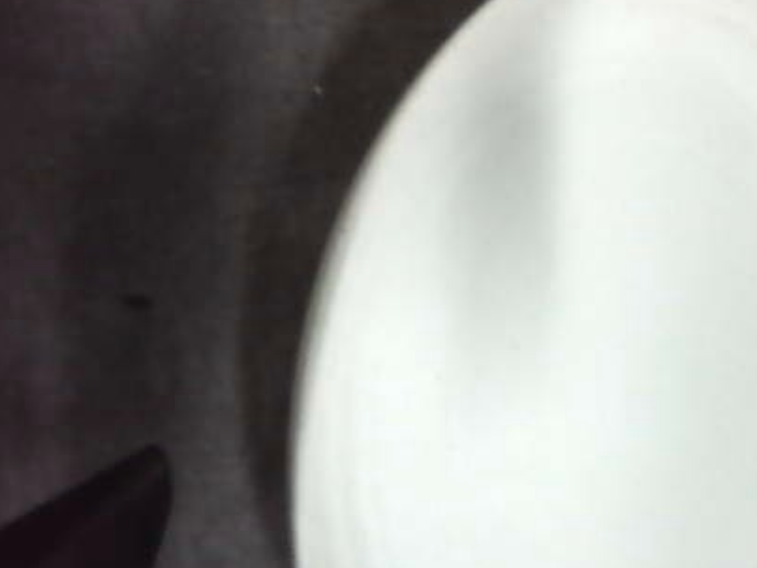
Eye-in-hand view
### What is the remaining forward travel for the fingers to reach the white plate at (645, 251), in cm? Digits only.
9.1

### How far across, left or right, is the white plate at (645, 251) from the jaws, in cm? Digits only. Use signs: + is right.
3.7

